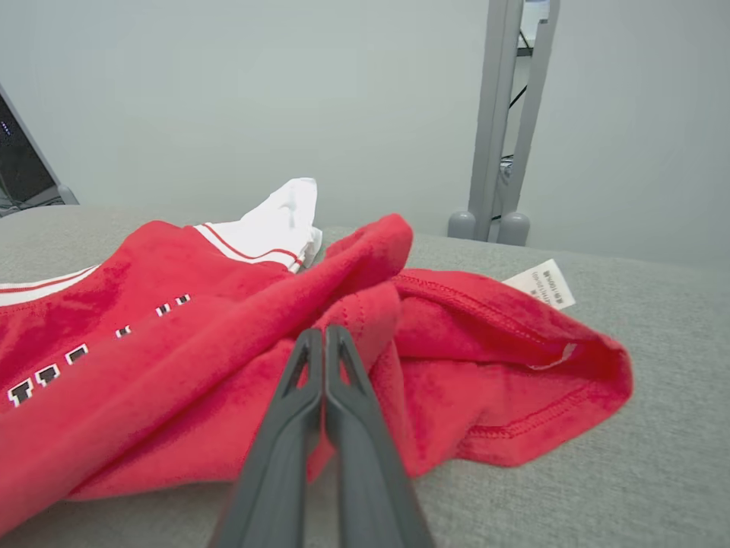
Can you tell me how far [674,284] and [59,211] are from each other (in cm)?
63.5

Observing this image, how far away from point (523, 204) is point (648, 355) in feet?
1.248

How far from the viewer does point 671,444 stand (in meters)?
0.171

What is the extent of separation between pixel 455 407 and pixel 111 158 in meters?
0.877

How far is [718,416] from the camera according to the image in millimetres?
181

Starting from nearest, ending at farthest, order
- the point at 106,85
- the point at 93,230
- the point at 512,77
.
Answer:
the point at 93,230 < the point at 512,77 < the point at 106,85

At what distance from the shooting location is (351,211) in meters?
0.642

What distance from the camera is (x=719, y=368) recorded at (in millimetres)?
204

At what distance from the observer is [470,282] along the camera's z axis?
0.551 ft

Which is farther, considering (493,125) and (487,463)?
(493,125)

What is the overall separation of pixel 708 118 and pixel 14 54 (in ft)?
3.676

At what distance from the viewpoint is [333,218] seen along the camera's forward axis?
2.165 feet

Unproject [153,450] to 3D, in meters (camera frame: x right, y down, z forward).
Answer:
(-0.073, 0.061, 0.121)

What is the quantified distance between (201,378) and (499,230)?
539 millimetres

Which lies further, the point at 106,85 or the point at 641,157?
the point at 106,85

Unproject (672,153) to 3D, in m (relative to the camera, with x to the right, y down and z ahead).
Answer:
(0.349, -0.137, 0.458)

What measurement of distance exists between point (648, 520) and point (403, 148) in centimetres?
48.7

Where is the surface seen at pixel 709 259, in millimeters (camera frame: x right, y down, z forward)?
(436, -18, 514)

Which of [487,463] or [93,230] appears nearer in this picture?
[487,463]

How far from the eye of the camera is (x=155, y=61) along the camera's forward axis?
572 mm

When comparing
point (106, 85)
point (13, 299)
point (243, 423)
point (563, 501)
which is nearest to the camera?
point (243, 423)

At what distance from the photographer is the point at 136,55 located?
0.575m

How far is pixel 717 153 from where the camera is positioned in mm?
442
